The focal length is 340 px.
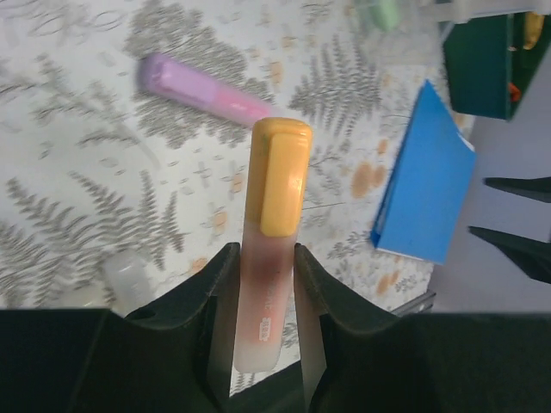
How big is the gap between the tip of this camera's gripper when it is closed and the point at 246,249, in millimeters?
14

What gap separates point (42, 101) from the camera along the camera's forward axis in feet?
0.576

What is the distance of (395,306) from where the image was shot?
625 millimetres

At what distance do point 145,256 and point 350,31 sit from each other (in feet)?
0.931

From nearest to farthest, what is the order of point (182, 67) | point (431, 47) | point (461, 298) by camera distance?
point (182, 67), point (431, 47), point (461, 298)

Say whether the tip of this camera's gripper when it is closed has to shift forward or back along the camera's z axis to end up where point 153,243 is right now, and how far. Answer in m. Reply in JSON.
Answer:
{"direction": "forward", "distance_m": 0.093}

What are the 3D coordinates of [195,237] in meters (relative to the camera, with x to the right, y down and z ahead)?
(-0.058, 0.022, 0.266)

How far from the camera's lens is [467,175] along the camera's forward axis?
67.6 centimetres

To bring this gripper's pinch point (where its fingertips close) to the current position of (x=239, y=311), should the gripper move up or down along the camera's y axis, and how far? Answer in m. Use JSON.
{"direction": "down", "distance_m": 0.027}

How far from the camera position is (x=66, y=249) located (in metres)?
0.203

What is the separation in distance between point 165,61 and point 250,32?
84 millimetres

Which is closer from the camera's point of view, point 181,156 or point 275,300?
point 275,300

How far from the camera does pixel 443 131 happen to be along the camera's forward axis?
0.547 m

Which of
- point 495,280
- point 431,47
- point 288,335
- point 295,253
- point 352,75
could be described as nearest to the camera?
point 295,253

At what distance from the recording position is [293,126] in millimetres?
120

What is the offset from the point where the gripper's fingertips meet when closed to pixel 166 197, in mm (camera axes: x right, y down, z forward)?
(-71, -27, 91)

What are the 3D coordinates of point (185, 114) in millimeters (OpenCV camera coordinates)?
(-58, -66, 234)

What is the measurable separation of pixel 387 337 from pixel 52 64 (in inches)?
8.13

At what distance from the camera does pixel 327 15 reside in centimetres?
30.3

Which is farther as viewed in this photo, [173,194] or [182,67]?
[173,194]

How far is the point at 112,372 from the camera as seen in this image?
0.113 ft

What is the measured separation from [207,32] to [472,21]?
368 millimetres

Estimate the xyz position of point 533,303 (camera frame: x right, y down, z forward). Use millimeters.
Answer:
(505, 179, 636)

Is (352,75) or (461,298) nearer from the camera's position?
(352,75)

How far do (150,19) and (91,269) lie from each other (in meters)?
0.160

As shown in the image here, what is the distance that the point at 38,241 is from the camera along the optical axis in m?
0.191

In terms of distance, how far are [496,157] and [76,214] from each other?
29.32 inches
